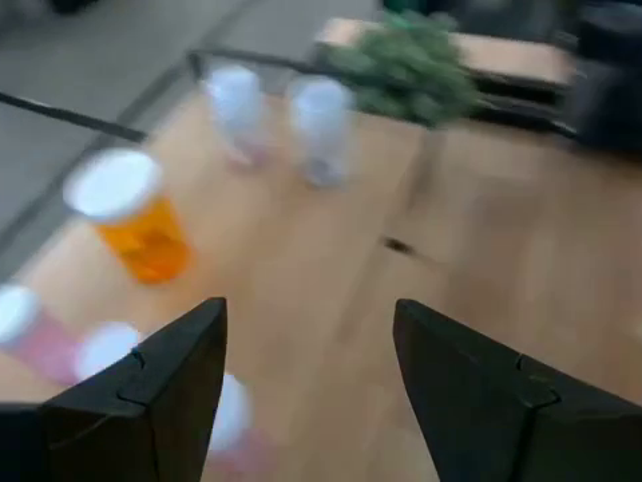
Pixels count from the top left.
<question>Measure the gap from the fingertips to the white cap at [111, 188]. Measure in mm. Number only.</question>
<answer>147</answer>
<question>How far should the end effector advance along its axis to be level with the pink bottle at [11, 323]? Measure in mm. Number only.</question>
<answer>62</answer>
<question>Across and up/down, how far is the pink bottle at [11, 323] from where the TCP is pointing? Measure in mm. Number only. Use signs: + is right and up.</question>
<answer>(-124, -38)</answer>
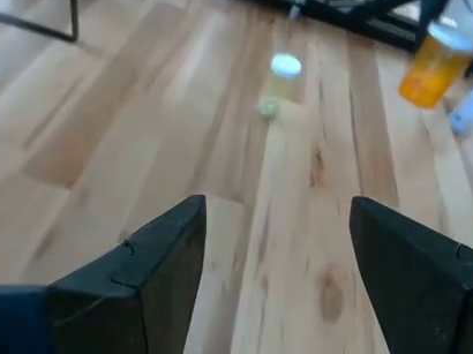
<question>Measure the gap from the fingertips to the white-capped yellow bottle at [286, 66]. Measure in mm. Number only.</question>
<answer>236</answer>
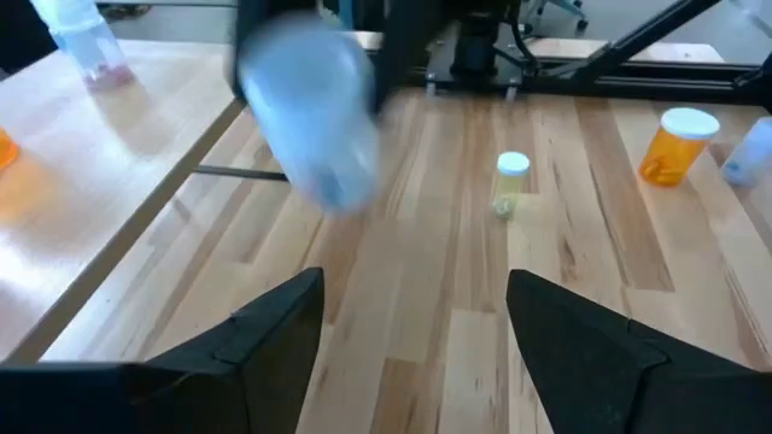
<question>Measure the gap from the fingertips to the orange bottle at [690, 127]. Measure in mm. Number only.</question>
<answer>373</answer>
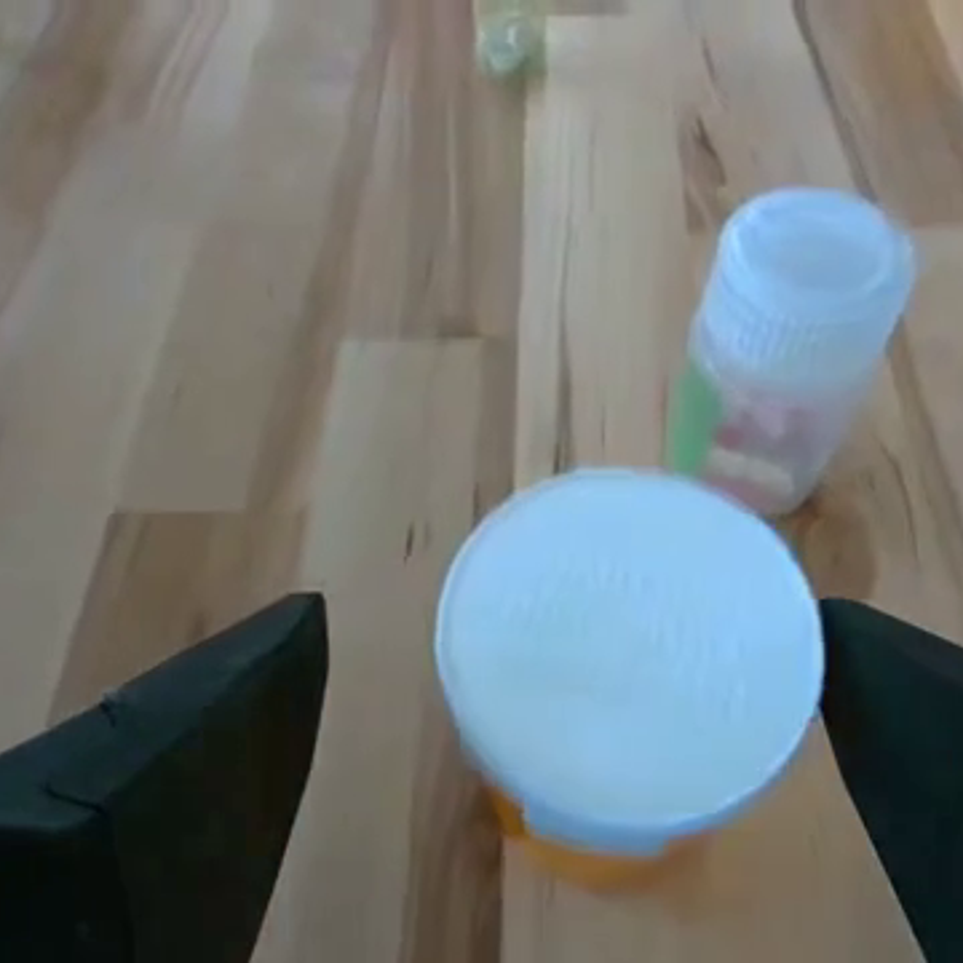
<question>Measure the gap from the fingertips to the white-capped bottle at [809, 284]. Measure in mm. Number only.</question>
<answer>68</answer>
